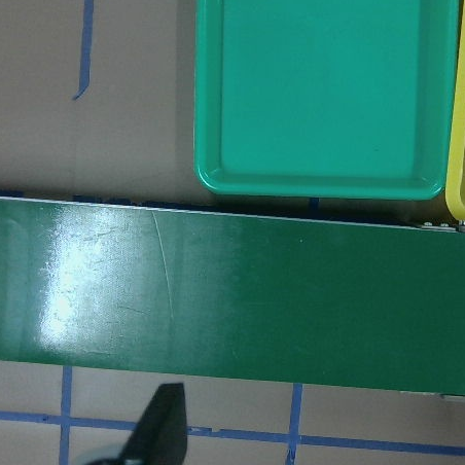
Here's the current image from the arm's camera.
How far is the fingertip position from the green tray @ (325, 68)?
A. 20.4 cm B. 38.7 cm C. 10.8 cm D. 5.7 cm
B. 38.7 cm
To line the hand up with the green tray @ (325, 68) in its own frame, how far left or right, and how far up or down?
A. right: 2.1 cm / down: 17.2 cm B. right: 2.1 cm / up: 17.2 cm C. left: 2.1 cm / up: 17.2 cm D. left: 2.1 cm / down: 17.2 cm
B. right: 2.1 cm / up: 17.2 cm
